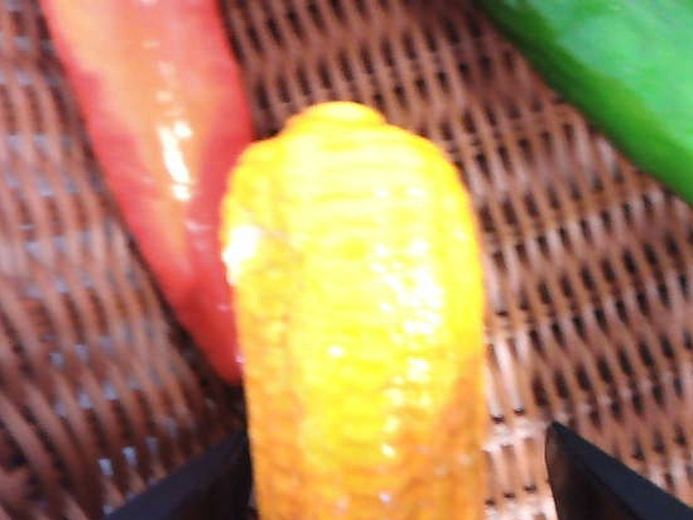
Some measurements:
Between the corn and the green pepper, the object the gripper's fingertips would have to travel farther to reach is the green pepper.
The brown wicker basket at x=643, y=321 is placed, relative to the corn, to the right in this shot.
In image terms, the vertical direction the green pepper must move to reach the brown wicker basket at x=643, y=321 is down.
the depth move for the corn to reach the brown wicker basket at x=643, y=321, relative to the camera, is farther
